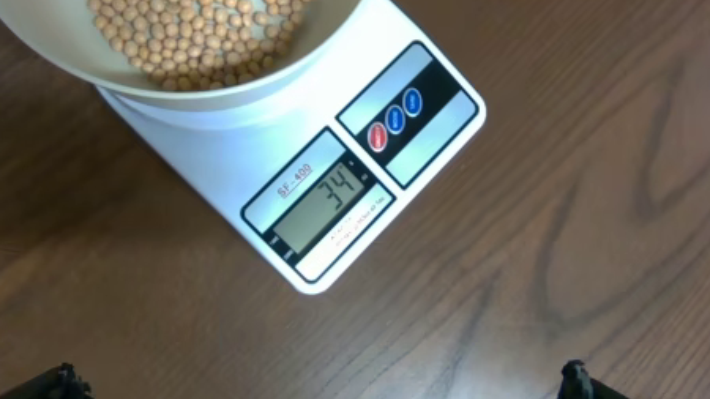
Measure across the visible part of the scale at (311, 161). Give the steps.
Real size ≈ 15.2 cm
Edge pixels: (203, 198), (394, 5)
Apparent size = √((394 − 203)² + (198 − 5)²) = 272 px
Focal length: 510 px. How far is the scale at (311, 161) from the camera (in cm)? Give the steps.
Distance from the camera = focal length × real size ÷ apparent size = 510 × 15.2 ÷ 272 = 28.5 cm
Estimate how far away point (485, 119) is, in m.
0.310
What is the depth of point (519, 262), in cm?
30.0
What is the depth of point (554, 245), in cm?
30.4
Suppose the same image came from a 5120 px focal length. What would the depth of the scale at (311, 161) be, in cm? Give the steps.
Distance from the camera = focal length × real size ÷ apparent size = 5120 × 15.2 ÷ 272 = 286.1 cm
